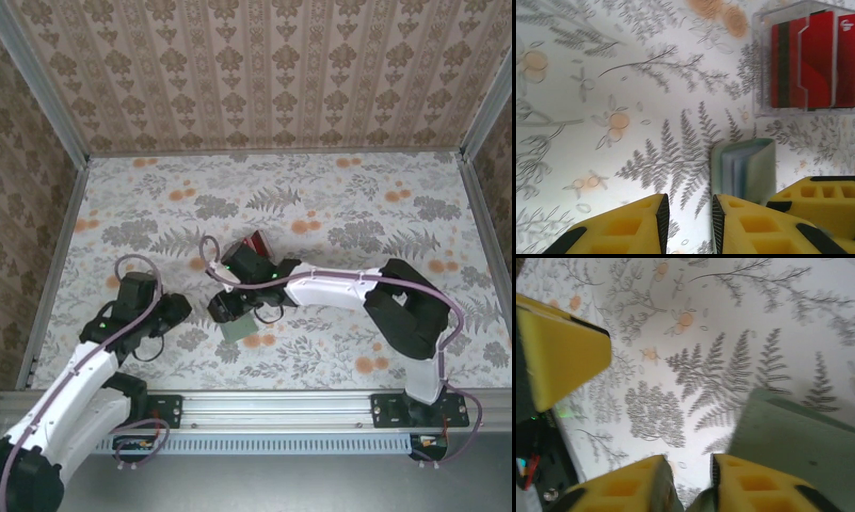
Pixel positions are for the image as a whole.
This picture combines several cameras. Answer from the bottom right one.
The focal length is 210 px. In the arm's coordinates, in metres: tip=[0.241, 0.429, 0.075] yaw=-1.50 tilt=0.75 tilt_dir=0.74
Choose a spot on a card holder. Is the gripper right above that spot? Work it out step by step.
Card holder: at (791, 438)
Spot straight below the gripper: (731, 444)
Gap right in the image ≈ 0.039 m
Gap up in the image ≈ 0.006 m
Image right, in the arm's axes = (cos(yaw), sin(yaw)) = (cos(-1.50), sin(-1.50)) = (0.071, -0.997)
Image up, in the arm's axes = (-sin(yaw), cos(yaw)) = (0.997, 0.071)
Move = gap right × image right + gap up × image up = 0.039 × (0.071, -0.997) + 0.006 × (0.997, 0.071) = (0.009, -0.038) m
Target = tip + move = (0.241, 0.429) + (0.009, -0.038) = (0.250, 0.391) m
Length of the move = √(0.009² + (-0.038)²) = 0.039 m
Lined up (within 0.02 m)? 0.039 ≥ 0.02, so no
